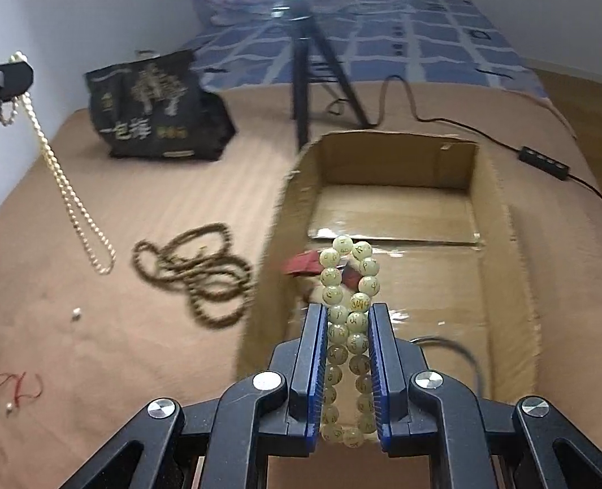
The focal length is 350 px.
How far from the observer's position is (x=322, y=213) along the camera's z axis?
1.104ft

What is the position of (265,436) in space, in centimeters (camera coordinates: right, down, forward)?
(-0.9, 4.1, 6.6)

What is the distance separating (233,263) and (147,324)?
0.10 meters

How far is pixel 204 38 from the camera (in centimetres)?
98.2

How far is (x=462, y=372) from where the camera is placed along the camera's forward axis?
214mm

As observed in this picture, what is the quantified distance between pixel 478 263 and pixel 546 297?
71mm

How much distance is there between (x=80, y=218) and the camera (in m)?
0.42

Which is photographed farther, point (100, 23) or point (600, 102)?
point (600, 102)

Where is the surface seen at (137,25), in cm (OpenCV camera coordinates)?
(-49.3, -60.4, 77.0)

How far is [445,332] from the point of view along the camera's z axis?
9.41 inches

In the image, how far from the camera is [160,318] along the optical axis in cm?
29.6

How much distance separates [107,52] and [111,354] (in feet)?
2.63

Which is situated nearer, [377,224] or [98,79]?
[377,224]

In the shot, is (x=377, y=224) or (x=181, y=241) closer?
(x=377, y=224)

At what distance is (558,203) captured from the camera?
0.31 meters

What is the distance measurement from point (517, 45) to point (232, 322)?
170.7cm

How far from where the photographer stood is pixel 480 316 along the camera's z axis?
0.791 ft
